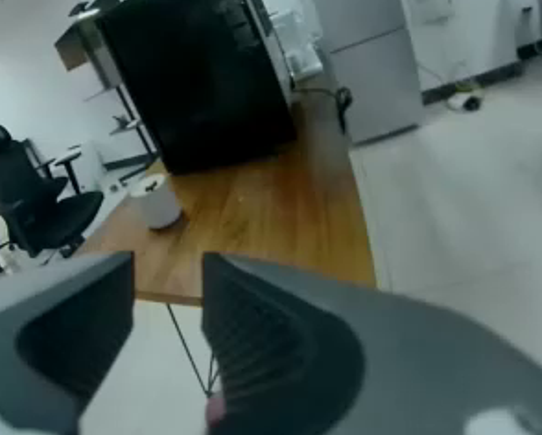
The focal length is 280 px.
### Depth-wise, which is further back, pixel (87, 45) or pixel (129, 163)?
I'd go with pixel (129, 163).

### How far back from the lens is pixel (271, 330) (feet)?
Maybe 0.3ft.

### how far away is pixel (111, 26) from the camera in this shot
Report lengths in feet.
Looks like 1.5ft.

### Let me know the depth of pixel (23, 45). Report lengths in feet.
It's roughly 6.5ft from the lens.

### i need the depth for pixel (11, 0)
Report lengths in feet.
I'd say 5.2ft.

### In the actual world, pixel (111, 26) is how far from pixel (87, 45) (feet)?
About 6.6ft, straight-line.

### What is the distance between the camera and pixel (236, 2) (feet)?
That's 1.5ft.

